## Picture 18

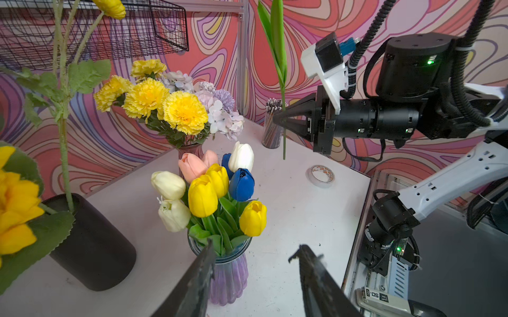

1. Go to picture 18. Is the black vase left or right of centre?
left
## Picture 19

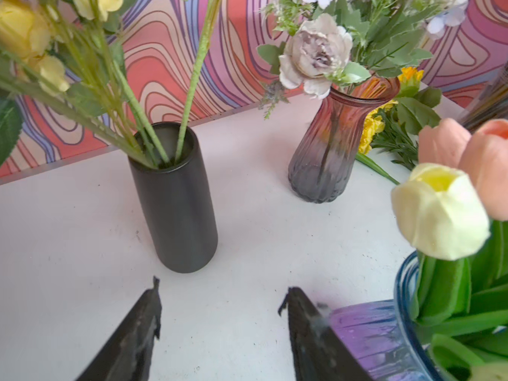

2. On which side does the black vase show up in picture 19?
left
